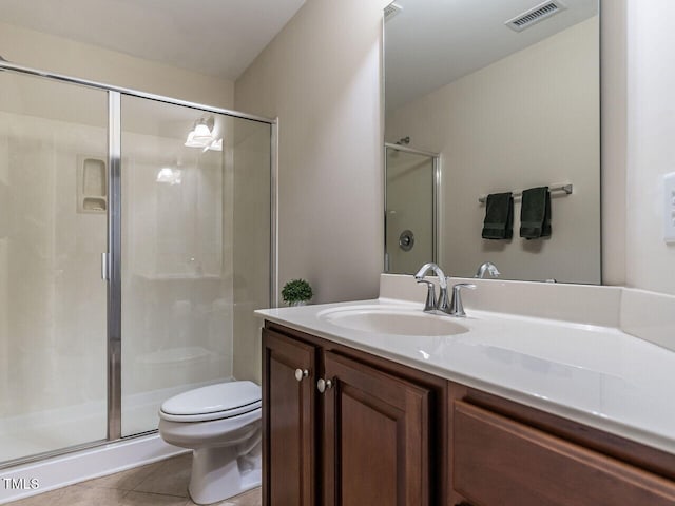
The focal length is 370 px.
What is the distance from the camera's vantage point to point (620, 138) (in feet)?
2.83

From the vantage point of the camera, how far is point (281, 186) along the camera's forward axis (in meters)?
2.29

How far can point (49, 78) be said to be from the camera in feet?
5.90

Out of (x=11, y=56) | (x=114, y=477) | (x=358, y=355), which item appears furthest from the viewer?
(x=11, y=56)

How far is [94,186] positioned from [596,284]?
251cm

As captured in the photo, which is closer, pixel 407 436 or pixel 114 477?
pixel 407 436

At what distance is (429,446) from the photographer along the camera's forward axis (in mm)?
615

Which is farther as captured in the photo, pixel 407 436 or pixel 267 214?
pixel 267 214

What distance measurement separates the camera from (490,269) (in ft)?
3.71

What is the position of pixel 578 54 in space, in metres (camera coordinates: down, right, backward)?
(-0.51, 0.61, -0.94)

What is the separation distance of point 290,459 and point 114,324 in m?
1.55

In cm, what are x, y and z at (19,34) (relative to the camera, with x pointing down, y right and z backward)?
(-129, -188, -219)

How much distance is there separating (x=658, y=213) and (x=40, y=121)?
2853mm

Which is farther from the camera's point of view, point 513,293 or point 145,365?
point 145,365

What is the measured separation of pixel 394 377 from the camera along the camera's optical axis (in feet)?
2.29

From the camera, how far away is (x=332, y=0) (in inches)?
70.2

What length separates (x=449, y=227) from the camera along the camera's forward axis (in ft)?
4.25

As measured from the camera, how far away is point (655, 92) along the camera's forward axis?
76 centimetres

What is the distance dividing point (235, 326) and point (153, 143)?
1.32 meters

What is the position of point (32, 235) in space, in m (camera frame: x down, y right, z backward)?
(-0.10, -1.77, -2.14)

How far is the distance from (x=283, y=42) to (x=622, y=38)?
1849mm

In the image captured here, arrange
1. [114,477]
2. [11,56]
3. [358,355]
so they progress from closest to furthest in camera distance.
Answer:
[358,355] < [114,477] < [11,56]

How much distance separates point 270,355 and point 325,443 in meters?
0.35
